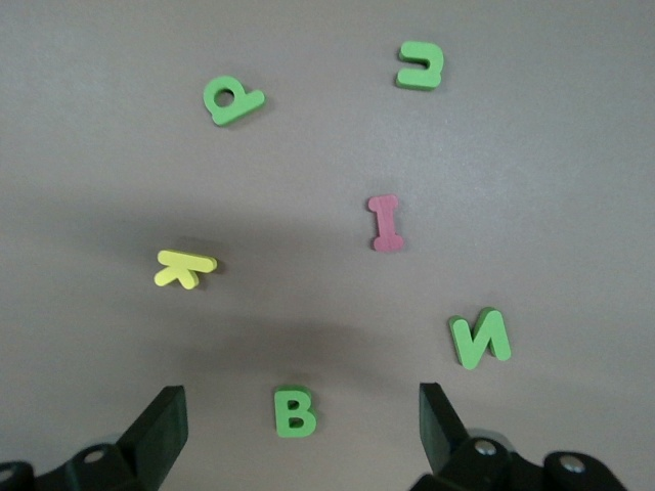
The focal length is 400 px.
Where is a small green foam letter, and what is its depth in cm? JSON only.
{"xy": [489, 332], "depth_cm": 23.2}
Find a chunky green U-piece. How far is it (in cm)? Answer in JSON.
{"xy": [426, 53], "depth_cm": 21.8}
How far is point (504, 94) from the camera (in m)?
0.225
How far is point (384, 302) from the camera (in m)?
0.240
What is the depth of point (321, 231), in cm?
23.7
